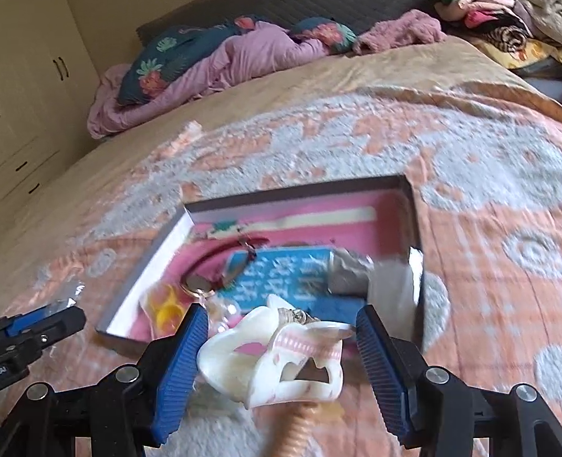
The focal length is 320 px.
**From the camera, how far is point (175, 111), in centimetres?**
142.6

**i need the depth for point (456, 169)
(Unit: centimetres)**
37.3

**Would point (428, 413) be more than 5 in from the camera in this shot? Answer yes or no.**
no

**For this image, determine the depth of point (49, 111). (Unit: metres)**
1.970

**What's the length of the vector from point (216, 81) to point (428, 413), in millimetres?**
1615

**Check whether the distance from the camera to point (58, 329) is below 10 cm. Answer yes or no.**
no

